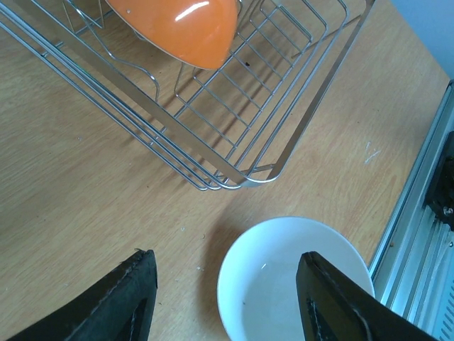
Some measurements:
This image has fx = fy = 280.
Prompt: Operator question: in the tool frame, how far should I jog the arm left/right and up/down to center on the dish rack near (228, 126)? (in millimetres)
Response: left by 1mm, then down by 21mm

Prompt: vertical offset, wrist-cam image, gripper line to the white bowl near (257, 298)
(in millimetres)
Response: down by 155mm

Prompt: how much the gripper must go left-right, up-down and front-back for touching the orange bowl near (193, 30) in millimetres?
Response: left by 23mm, then up by 74mm, then forward by 130mm

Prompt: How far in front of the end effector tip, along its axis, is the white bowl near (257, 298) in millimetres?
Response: 114mm

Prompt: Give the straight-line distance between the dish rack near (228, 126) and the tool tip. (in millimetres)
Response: 230mm

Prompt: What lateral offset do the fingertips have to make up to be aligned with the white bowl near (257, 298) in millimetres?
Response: right by 29mm

